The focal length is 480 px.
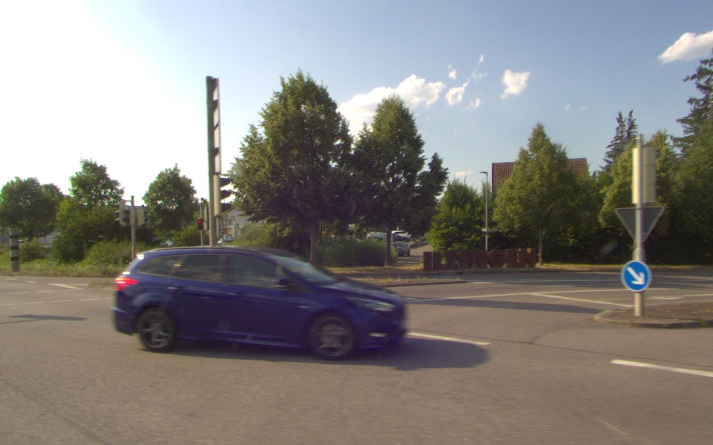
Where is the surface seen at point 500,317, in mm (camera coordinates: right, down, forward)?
(3072, 1952, 10336)

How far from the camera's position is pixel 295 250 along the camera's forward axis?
33.3 meters

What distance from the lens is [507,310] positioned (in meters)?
11.6

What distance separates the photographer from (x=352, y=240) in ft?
108

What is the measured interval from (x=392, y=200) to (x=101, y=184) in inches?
1448

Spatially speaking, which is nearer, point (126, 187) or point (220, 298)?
point (220, 298)

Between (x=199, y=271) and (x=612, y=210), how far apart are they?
29.9m

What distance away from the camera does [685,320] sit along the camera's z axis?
9642 mm

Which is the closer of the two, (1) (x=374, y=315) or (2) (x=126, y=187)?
(1) (x=374, y=315)

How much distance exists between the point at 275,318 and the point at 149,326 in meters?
2.01

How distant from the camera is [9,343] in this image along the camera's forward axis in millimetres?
7451

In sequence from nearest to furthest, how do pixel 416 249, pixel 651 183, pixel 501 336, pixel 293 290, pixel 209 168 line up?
pixel 293 290
pixel 501 336
pixel 651 183
pixel 209 168
pixel 416 249

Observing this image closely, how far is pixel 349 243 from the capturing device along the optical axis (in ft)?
108

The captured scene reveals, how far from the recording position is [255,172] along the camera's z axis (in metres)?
24.7

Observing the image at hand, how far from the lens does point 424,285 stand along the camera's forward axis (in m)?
17.8

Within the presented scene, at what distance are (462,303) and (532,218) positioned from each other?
17.1 m

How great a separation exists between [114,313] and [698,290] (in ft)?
66.2

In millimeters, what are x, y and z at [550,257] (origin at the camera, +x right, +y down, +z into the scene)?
(13741, 2399, 34570)

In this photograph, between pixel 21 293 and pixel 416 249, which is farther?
pixel 416 249

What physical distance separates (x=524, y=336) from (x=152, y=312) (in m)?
5.83

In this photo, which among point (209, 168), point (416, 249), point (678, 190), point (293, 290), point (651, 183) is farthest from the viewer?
point (416, 249)

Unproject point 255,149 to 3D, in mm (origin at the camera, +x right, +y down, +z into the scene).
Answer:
(-5212, -3569, 24836)

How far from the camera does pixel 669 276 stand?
25.7 metres
